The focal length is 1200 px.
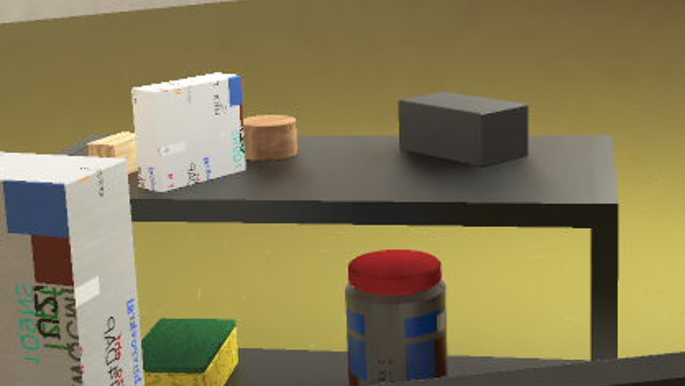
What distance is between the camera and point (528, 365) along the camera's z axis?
1.017 meters

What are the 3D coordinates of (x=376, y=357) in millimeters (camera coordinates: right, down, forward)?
(27, 127, 933)

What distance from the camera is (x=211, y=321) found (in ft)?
3.403

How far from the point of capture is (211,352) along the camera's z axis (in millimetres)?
968

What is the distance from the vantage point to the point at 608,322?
0.789 meters

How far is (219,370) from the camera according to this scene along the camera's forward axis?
3.231 feet

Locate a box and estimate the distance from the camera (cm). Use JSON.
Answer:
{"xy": [188, 132], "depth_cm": 85.4}

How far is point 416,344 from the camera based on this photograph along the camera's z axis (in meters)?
0.929

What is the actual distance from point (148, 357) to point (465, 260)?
19.39 inches

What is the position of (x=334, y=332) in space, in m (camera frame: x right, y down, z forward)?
(-0.008, 0.134, 1.155)

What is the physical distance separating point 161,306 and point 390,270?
0.390 metres

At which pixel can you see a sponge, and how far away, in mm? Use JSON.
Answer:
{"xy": [188, 360], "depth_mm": 953}

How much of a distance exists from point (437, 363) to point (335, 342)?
0.202 meters

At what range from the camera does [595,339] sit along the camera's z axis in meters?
0.794

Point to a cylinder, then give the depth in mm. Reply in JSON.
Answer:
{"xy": [270, 137], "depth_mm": 925}

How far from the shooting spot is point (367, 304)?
3.039ft
